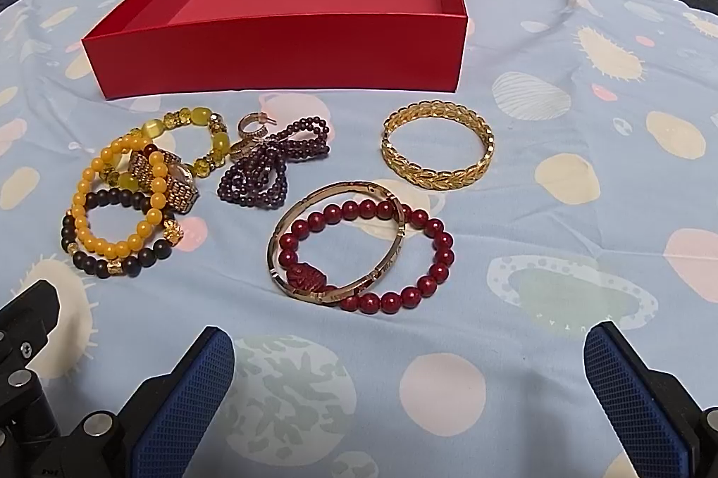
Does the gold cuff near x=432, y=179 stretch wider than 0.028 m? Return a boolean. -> True
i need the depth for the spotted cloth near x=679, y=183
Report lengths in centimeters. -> 21.3 cm.
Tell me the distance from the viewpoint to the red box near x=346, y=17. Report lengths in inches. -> 8.3 in.
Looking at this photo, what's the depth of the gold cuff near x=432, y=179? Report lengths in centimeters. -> 19.8 cm.
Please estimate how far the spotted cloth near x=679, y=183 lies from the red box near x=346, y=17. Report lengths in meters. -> 0.204 m.
